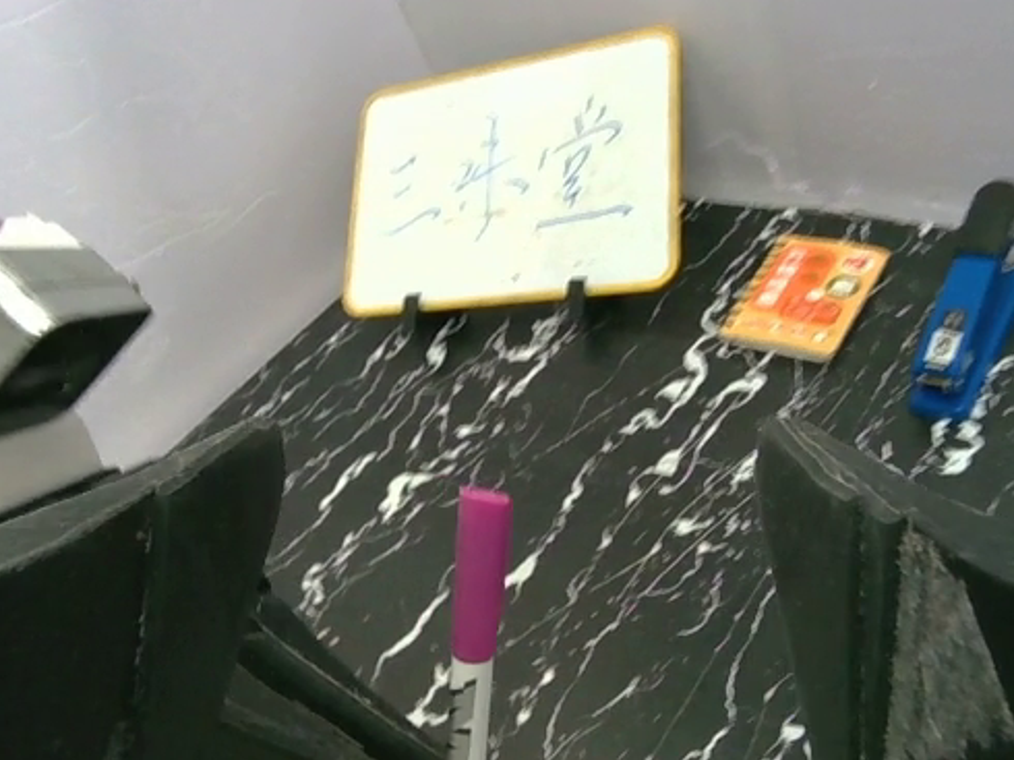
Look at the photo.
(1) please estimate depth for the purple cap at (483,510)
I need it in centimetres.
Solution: 18.8 cm
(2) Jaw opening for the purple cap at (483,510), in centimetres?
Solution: 1.2 cm
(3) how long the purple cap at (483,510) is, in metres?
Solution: 0.042 m
